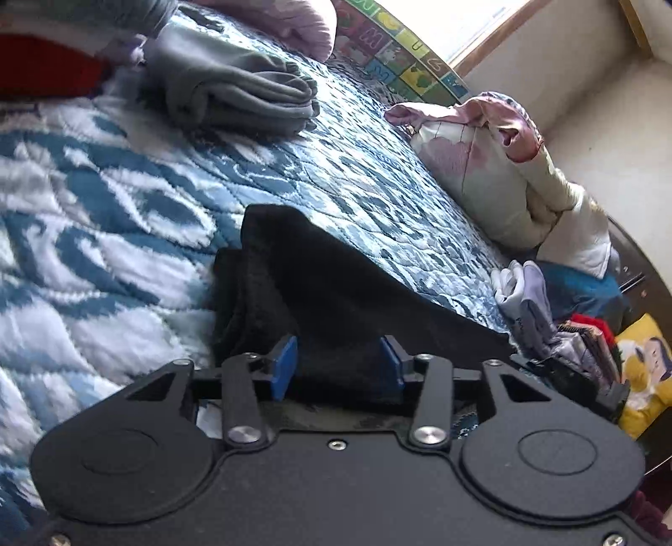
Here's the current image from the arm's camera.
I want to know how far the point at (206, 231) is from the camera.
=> about 8.0 inches
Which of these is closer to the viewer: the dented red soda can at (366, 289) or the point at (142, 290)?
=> no dented red soda can in this image
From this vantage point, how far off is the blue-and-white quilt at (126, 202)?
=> about 6.5 inches
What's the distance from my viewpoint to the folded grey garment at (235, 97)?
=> about 10.1 inches
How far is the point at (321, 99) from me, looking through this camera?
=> about 26.2 inches
